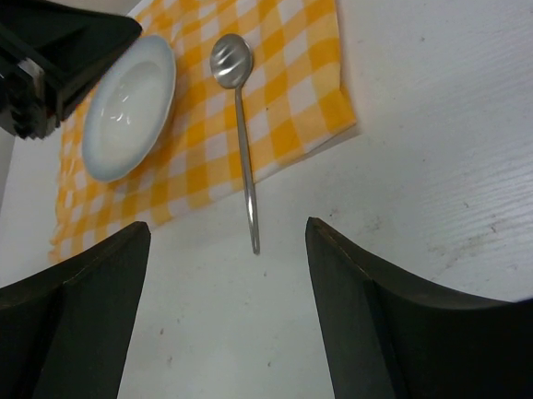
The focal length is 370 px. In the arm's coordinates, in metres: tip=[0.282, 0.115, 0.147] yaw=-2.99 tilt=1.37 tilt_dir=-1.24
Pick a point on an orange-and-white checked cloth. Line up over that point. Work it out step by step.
Orange-and-white checked cloth: at (279, 5)
Where the gripper would land: (359, 269)
Offset right in the picture ≈ -0.027 m
Offset up in the picture ≈ 0.239 m
Picture right, in the arm's axes = (cos(yaw), sin(yaw)) = (cos(-2.99), sin(-2.99)) = (-0.989, -0.151)
Picture up, in the arm's axes = (-sin(yaw), cos(yaw)) = (0.151, -0.989)
Move = offset right × picture right + offset up × picture up = -0.027 × (-0.989, -0.151) + 0.239 × (0.151, -0.989) = (0.063, -0.232) m
Goal = tip + move = (0.282, 0.115) + (0.063, -0.232) = (0.345, -0.117) m
Length of the move = √(0.063² + (-0.232)²) = 0.240 m
Lined up before moving (within 0.02 m)? 0.240 ≥ 0.02, so no
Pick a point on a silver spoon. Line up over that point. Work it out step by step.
Silver spoon: at (230, 60)
Where the gripper would land: (359, 269)
Offset right in the picture ≈ -0.083 m
Offset up in the picture ≈ 0.204 m
Picture right, in the arm's axes = (cos(yaw), sin(yaw)) = (cos(-2.99), sin(-2.99)) = (-0.989, -0.151)
Picture up, in the arm's axes = (-sin(yaw), cos(yaw)) = (0.151, -0.989)
Move = offset right × picture right + offset up × picture up = -0.083 × (-0.989, -0.151) + 0.204 × (0.151, -0.989) = (0.113, -0.189) m
Goal = tip + move = (0.282, 0.115) + (0.113, -0.189) = (0.395, -0.074) m
Length of the move = √(0.113² + (-0.189)²) = 0.220 m
Lined up before moving (within 0.02 m)? 0.220 ≥ 0.02, so no
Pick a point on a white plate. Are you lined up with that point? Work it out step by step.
White plate: at (128, 113)
Where the gripper would land: (359, 269)
Offset right in the picture ≈ -0.257 m
Offset up in the picture ≈ 0.223 m
Picture right, in the arm's axes = (cos(yaw), sin(yaw)) = (cos(-2.99), sin(-2.99)) = (-0.989, -0.151)
Picture up, in the arm's axes = (-sin(yaw), cos(yaw)) = (0.151, -0.989)
Move = offset right × picture right + offset up × picture up = -0.257 × (-0.989, -0.151) + 0.223 × (0.151, -0.989) = (0.288, -0.182) m
Goal = tip + move = (0.282, 0.115) + (0.288, -0.182) = (0.570, -0.067) m
Length of the move = √(0.288² + (-0.182)²) = 0.341 m
Lined up (within 0.02 m)? 0.341 ≥ 0.02, so no
